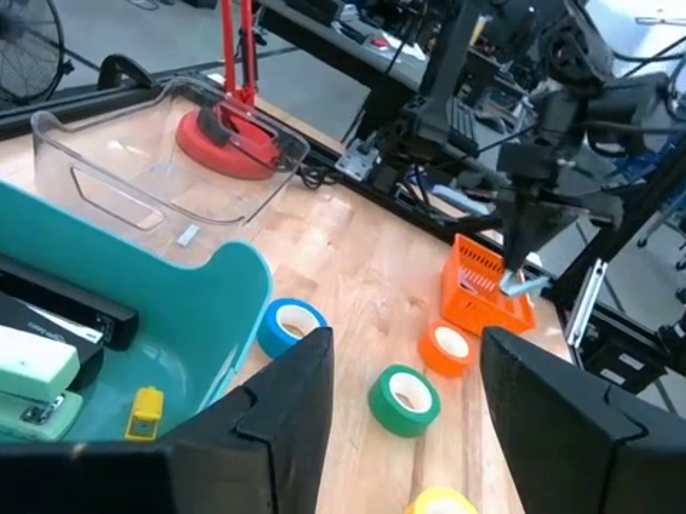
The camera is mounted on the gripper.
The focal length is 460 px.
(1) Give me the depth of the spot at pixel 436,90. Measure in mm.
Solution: It's roughly 690 mm from the lens.
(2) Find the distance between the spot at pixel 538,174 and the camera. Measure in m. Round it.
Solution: That's 0.45 m.
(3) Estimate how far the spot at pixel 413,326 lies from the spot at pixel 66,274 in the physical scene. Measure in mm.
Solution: Estimated: 351 mm.
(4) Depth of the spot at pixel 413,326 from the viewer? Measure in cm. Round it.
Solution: Depth: 54 cm.
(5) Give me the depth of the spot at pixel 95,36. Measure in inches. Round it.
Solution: It's about 120 in away.
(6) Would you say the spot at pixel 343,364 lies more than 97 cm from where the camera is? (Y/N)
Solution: N
